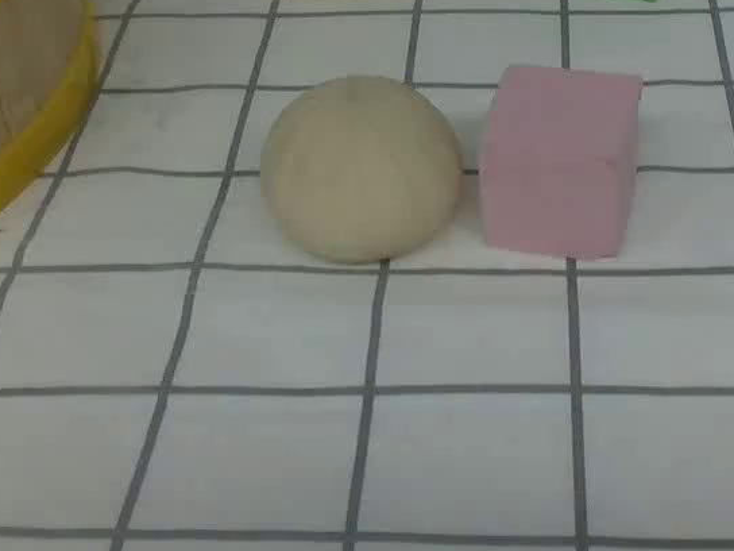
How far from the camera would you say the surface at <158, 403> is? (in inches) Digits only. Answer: 11.9
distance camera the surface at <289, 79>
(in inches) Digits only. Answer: 15.5
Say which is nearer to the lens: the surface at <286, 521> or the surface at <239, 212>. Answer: surface at <286, 521>
